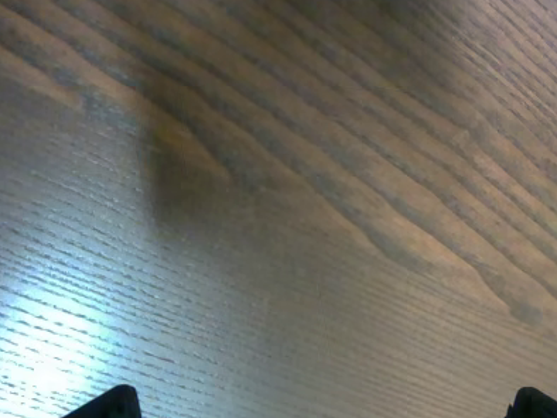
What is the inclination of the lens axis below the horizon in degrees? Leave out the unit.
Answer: 76
